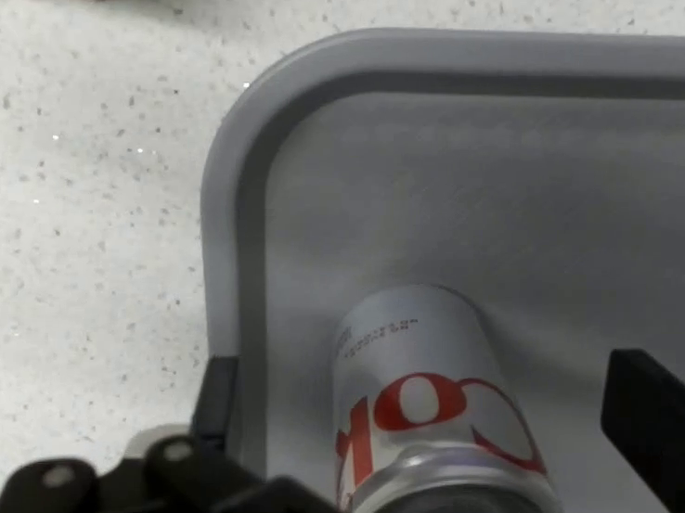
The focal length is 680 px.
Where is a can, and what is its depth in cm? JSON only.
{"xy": [440, 466], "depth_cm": 15.4}
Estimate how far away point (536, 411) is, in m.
0.271
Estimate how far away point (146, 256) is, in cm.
24.6
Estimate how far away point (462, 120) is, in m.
0.217
